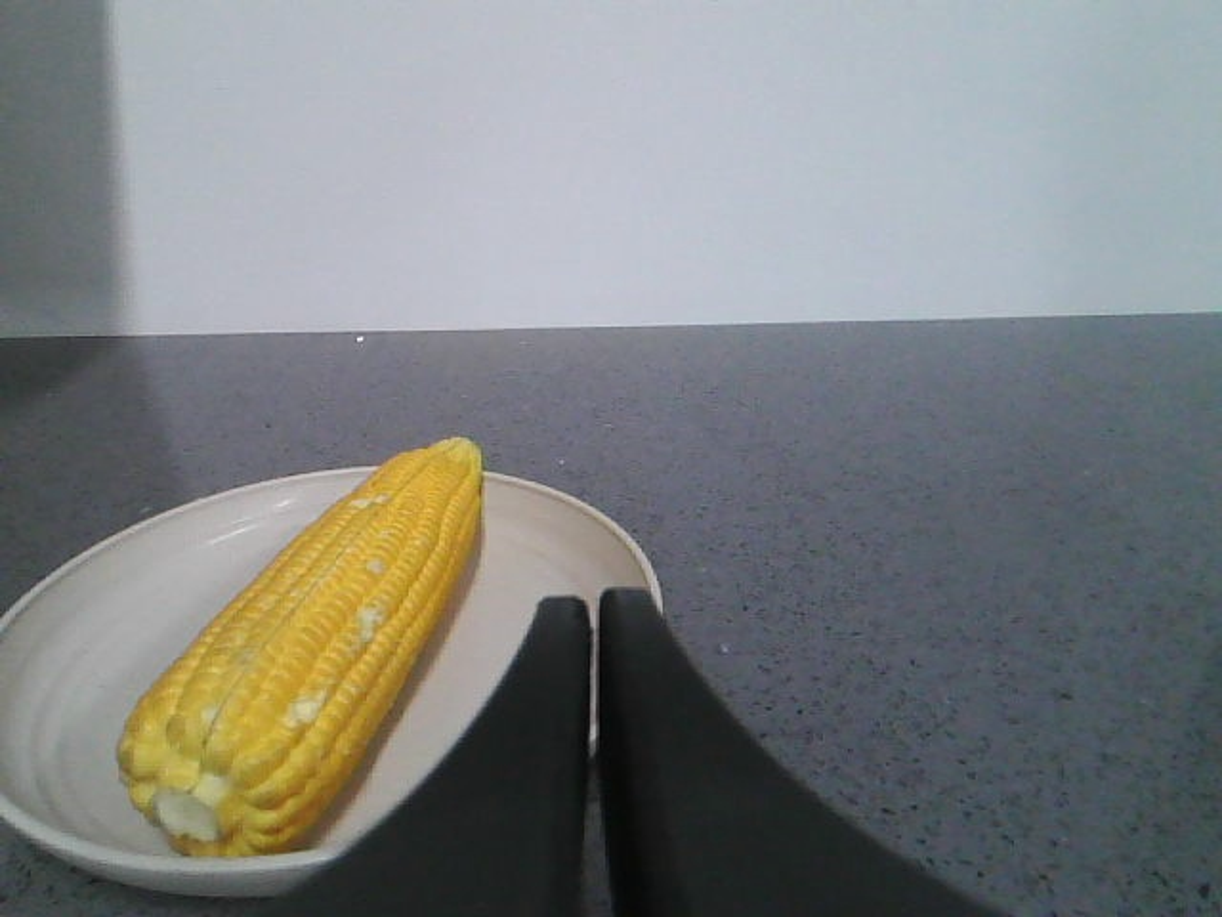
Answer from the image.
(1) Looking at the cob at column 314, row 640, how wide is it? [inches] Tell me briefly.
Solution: The width of the cob at column 314, row 640 is 2.2 inches.
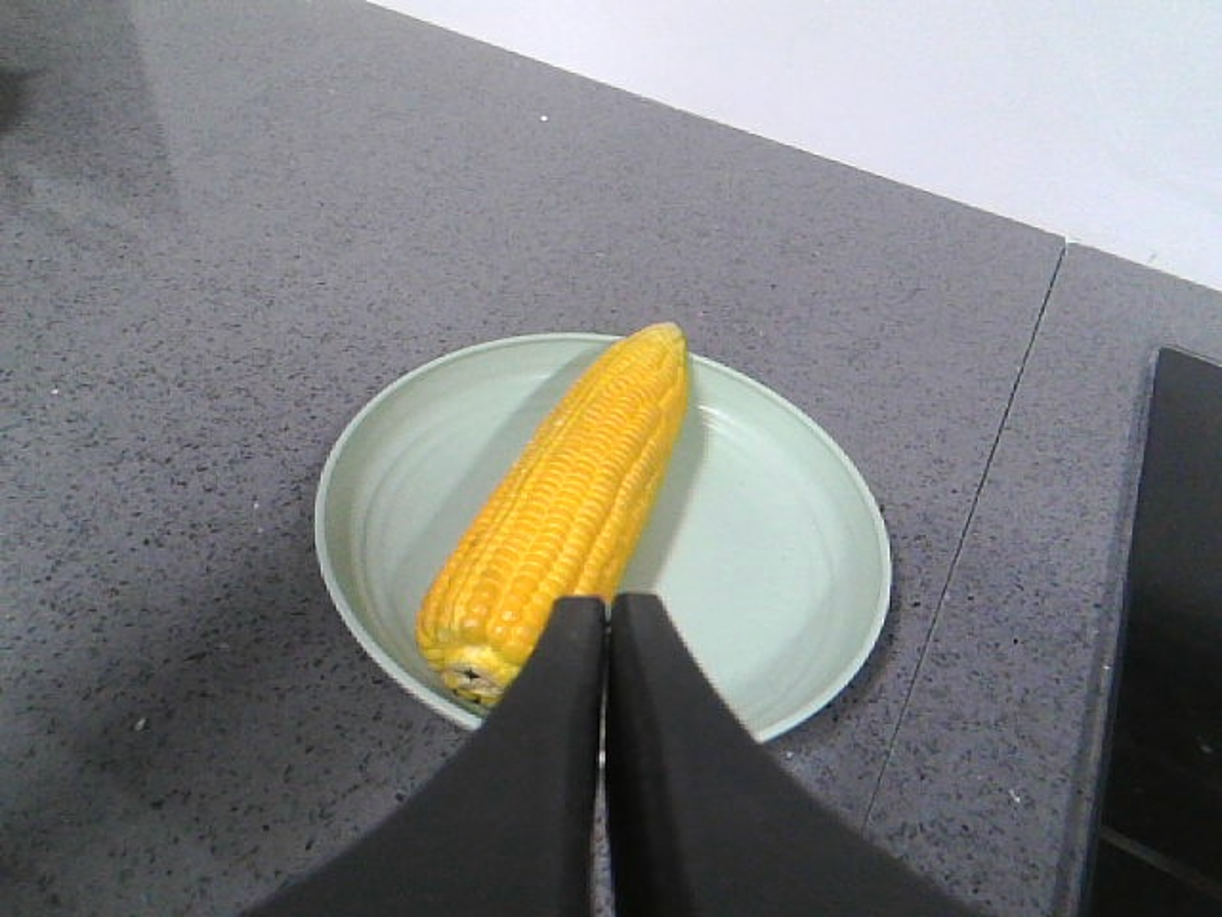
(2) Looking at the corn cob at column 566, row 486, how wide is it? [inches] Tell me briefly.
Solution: The width of the corn cob at column 566, row 486 is 1.9 inches.
